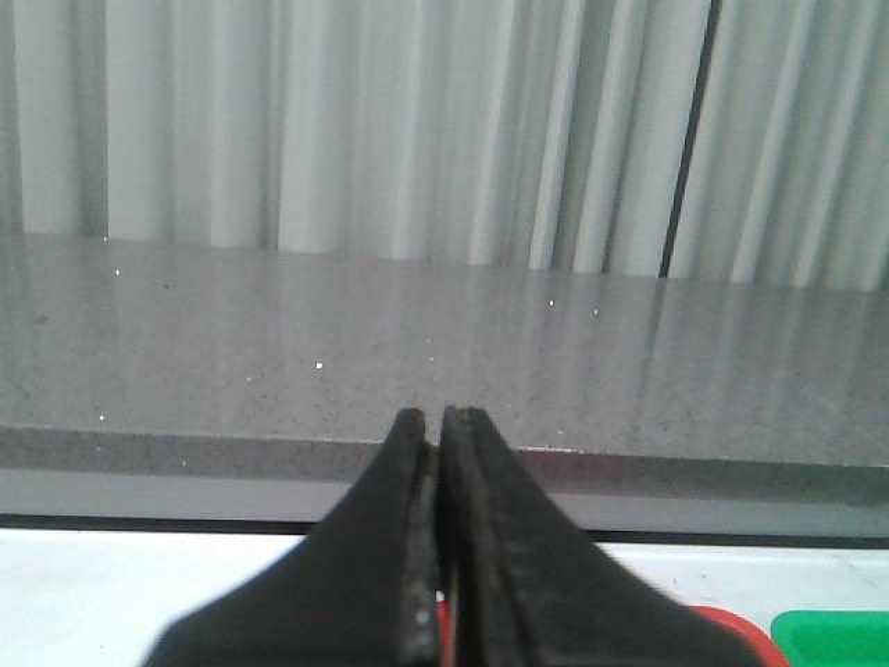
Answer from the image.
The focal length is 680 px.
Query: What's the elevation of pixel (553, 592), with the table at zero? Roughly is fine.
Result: ~34cm
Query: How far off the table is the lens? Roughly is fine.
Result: ~39cm
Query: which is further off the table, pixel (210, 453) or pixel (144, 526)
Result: Pixel (210, 453)
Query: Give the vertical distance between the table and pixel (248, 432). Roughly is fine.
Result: ~10cm
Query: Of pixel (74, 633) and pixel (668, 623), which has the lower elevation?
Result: Pixel (74, 633)
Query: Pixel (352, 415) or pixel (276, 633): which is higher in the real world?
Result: Pixel (276, 633)
